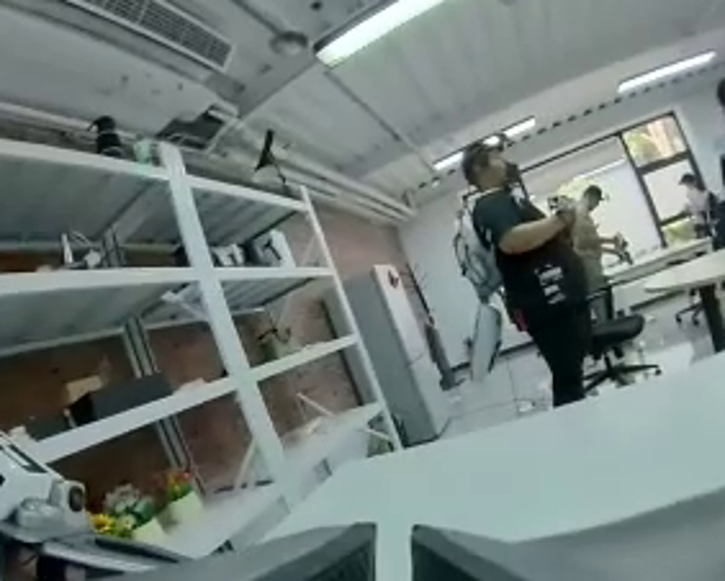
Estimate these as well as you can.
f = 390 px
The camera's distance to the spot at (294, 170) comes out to 331 cm.
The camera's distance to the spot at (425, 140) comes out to 399 cm.
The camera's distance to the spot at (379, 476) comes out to 58 cm.
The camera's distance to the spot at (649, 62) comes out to 327 cm.
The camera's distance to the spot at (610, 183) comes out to 465 cm.
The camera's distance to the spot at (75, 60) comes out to 143 cm.
